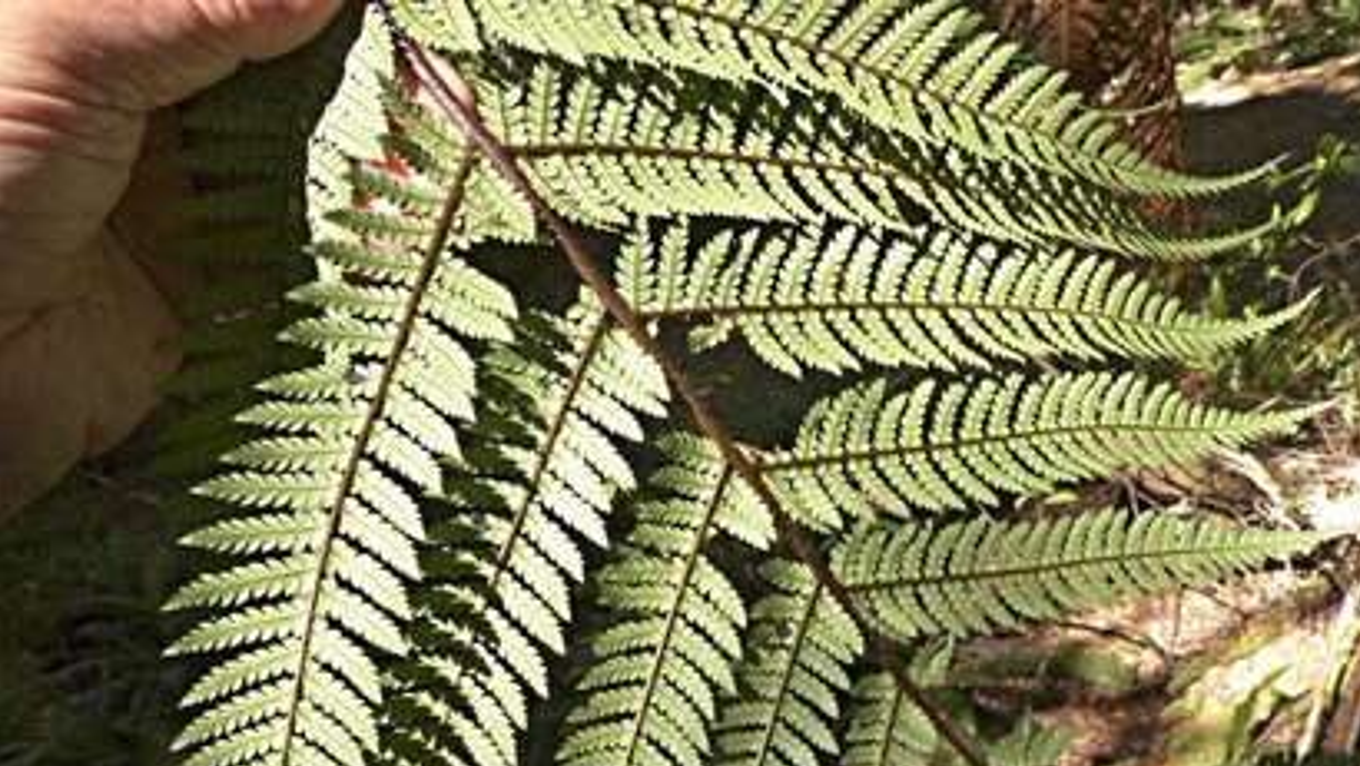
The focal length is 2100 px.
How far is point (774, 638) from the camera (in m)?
0.474
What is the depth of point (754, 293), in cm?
47.5
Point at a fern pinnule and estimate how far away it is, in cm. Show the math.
Position in the image: (784, 167)
Edges: (485, 94), (1248, 240)
Size in the image = sqrt((1248 - 485)**2 + (240 - 94)**2) = 777 px
Physical size ~ 17.6 cm
Distance from the camera = focal length * physical size / size in the image = 2100 * 17.6 / 777 = 47.6 cm
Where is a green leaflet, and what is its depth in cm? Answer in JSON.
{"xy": [323, 595], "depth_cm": 45.1}
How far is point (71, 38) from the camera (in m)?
0.517
